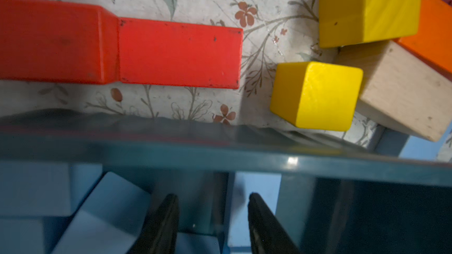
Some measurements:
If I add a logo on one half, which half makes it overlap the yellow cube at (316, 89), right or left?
right

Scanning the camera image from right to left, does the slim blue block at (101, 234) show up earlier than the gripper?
no

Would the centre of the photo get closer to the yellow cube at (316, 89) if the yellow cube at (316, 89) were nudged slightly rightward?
no

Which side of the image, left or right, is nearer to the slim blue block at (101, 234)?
left

